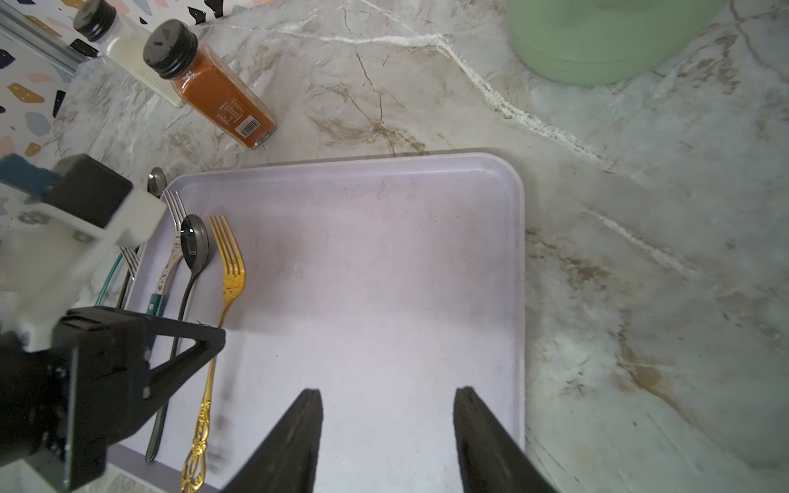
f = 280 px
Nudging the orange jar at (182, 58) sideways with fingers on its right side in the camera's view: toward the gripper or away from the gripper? away from the gripper
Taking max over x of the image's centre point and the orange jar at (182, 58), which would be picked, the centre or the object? the centre
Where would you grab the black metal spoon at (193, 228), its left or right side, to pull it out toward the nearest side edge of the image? left
